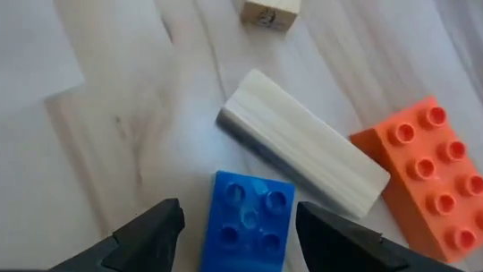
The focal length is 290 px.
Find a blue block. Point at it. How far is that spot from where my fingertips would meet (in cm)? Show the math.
Where the fingertips would meet: pixel (241, 213), depth ~ 10.9 cm
Blue block: pixel (250, 207), depth ~ 11.0 cm
Ahead = object depth - fingertip depth = 11.0 - 10.9 = 0.1 cm
Right of the fingertips ~ 0.4 cm
Down from the fingertips ~ -0.2 cm
Straight-line distance = sqrt(ahead**2 + right**2 + down**2) = sqrt(0.1**2 + 0.4**2 + (-0.2)**2) = 0.5 cm
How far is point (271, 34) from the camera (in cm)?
14.0
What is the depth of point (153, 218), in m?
0.087
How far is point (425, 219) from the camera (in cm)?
11.6
